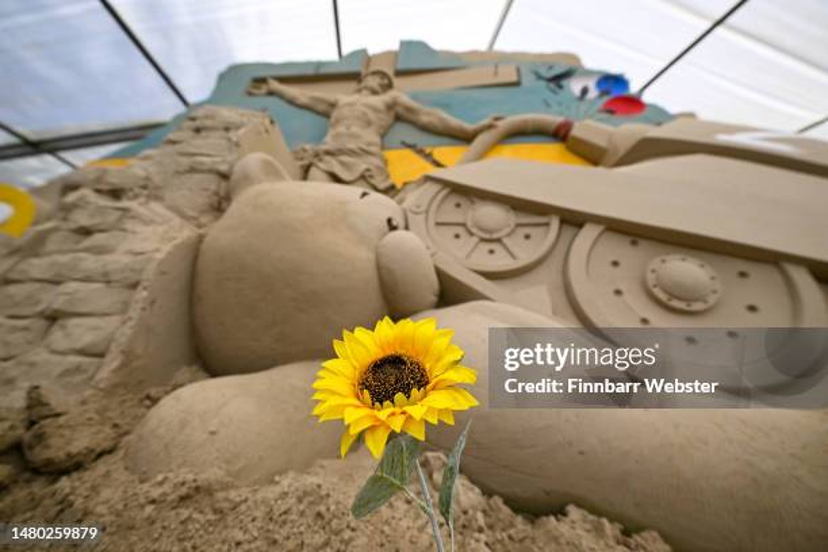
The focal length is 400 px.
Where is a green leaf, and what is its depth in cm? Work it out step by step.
Position in the image: (451, 479)
Endpoints: (445, 522), (470, 420)
Size in pixels = √((470 − 445)² + (522 − 420)²) = 105 px
Real size ≈ 8.1 cm
Depth = focal length × real size / size in pixels = 400 × 8.1 / 105 = 30.9 cm
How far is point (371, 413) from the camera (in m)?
0.32
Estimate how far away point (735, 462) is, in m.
0.45
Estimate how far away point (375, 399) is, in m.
0.33
